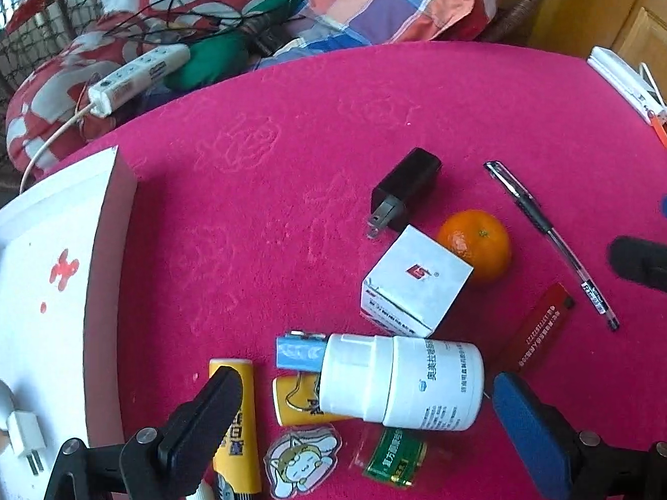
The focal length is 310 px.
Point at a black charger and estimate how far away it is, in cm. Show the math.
Location: (406, 188)
Endpoints: (380, 181), (416, 205)
Size in the image = √((416 - 380)² + (205 - 181)²) = 43 px
True size ≈ 2.3 cm
Distance = focal length × true size / size in the image = 310 × 2.3 / 43 = 16.6 cm
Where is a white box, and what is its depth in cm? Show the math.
Location: (416, 282)
Endpoints: (377, 262), (448, 311)
Size in the image = √((448 - 377)² + (311 - 262)²) = 86 px
True size ≈ 3.2 cm
Distance = focal length × true size / size in the image = 310 × 3.2 / 86 = 11.5 cm
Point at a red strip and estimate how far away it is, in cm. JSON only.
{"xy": [540, 330], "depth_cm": 14.7}
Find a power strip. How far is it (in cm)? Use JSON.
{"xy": [139, 77], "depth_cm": 20.3}
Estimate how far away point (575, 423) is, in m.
0.139
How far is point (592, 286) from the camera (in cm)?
16.3
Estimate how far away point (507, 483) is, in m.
0.129
